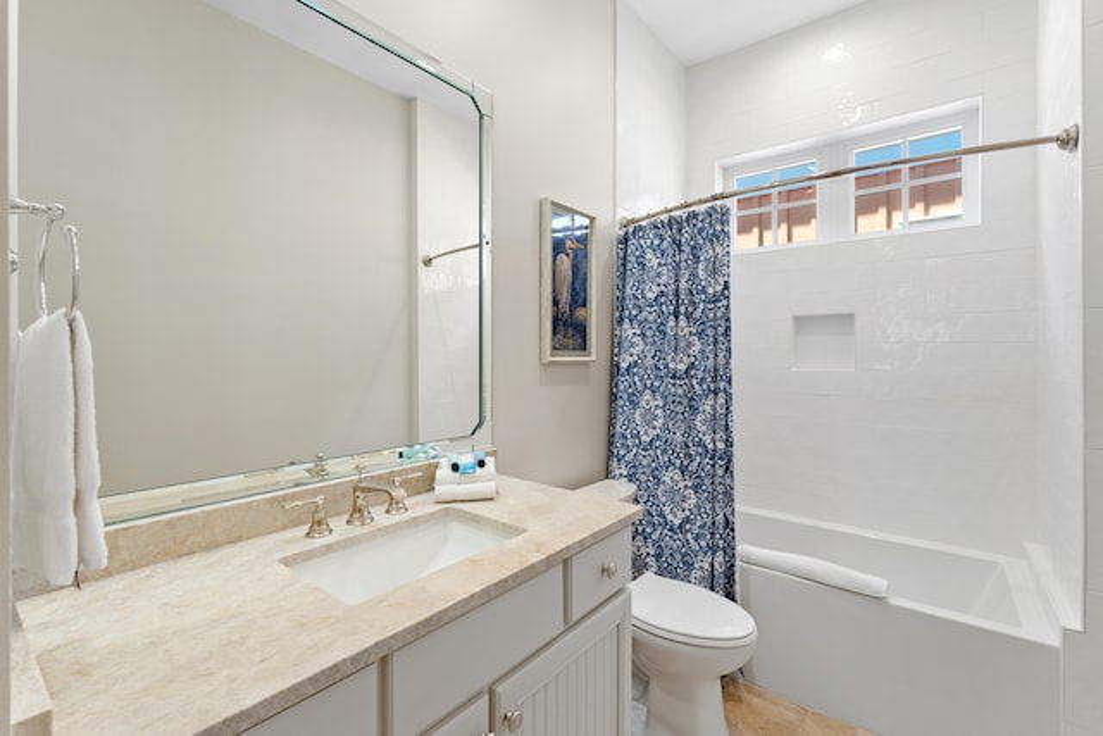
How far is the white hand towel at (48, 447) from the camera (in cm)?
63.3
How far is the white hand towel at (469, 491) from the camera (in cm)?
132.5
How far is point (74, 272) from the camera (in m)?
0.807
